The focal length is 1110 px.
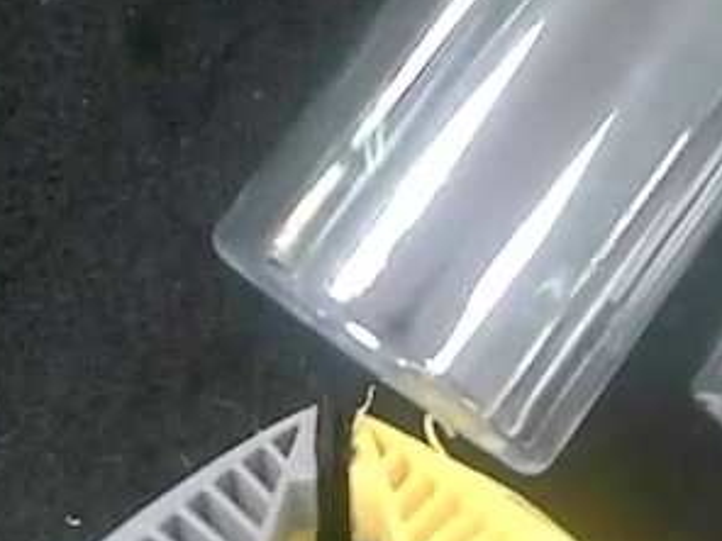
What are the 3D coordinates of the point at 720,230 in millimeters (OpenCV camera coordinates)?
(45, -5, 136)

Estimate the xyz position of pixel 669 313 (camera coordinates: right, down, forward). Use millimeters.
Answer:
(38, 5, 136)

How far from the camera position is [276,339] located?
0.453 ft

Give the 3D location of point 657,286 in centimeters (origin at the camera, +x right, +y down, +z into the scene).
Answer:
(3.5, 0.2, 12.9)

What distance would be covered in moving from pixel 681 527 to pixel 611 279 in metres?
0.033

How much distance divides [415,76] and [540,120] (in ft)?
0.053

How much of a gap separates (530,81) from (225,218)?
41 millimetres

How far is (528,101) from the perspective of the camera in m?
0.126

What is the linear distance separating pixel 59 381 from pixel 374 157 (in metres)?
0.048

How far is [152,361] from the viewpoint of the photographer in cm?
13.8

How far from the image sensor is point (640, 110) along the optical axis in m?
0.125

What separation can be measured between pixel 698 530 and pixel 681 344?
0.023 m

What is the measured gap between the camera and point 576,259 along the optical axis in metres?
0.125

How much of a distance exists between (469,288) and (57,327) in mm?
52

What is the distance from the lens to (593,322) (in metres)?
0.127

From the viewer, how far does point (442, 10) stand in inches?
5.24

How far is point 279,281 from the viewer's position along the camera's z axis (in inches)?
5.17

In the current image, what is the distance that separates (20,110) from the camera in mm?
142
